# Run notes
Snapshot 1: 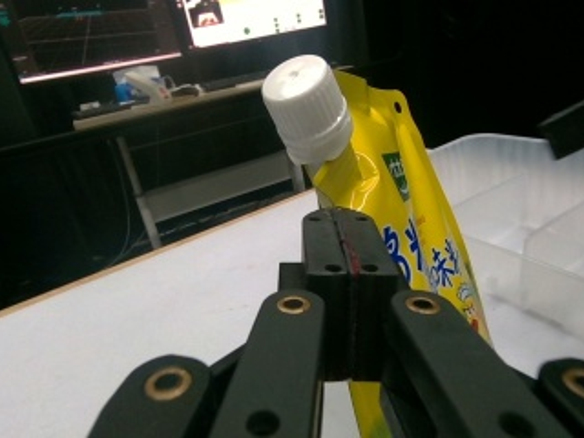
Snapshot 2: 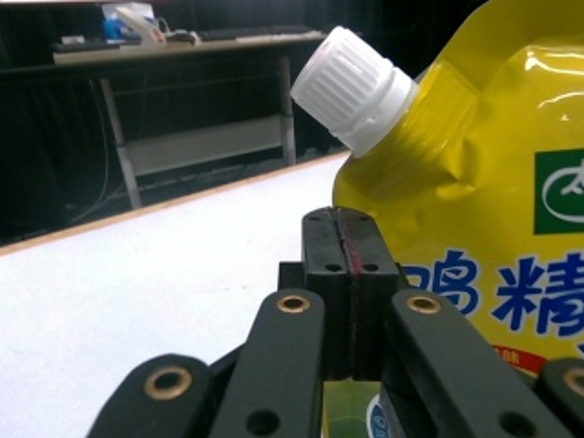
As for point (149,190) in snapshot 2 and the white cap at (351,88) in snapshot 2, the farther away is point (149,190) in snapshot 2.
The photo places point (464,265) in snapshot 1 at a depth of 0.19 m.
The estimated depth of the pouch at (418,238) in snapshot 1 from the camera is 0.17 m.
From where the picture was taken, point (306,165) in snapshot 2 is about 0.56 m away.
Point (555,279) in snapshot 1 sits 0.27 m from the camera.
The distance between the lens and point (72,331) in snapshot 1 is 0.38 m.
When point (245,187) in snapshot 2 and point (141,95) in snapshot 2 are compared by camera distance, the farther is point (141,95) in snapshot 2.
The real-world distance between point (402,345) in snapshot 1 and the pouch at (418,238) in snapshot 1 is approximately 0.11 m.
